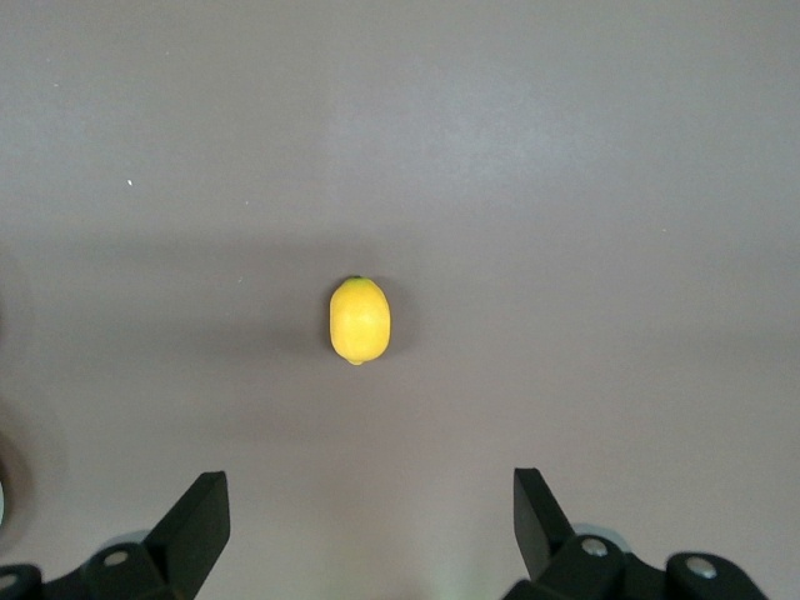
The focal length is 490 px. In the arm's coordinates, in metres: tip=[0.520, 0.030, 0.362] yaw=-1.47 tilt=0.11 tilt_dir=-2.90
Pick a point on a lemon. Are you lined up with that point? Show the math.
Lemon: pixel (359, 306)
Going straight down, the gripper lands at: (384, 280)
Gap right in the picture ≈ -0.023 m
Gap up in the picture ≈ -0.015 m
Picture right, in the arm's axes = (cos(yaw), sin(yaw)) = (cos(-1.47), sin(-1.47)) = (0.101, -0.995)
Picture up, in the arm's axes = (-sin(yaw), cos(yaw)) = (0.995, 0.101)
Move = gap right * picture right + gap up * picture up = -0.023 * (0.101, -0.995) + (-0.015) * (0.995, 0.101) = (-0.017, 0.021) m
Target = tip + move = (0.520, 0.030) + (-0.017, 0.021) = (0.503, 0.051) m
Distance to move = sqrt((-0.017)^2 + 0.021^2) = 0.027 m
Lined up (within 0.02 m)? 0.027 >= 0.02, so no
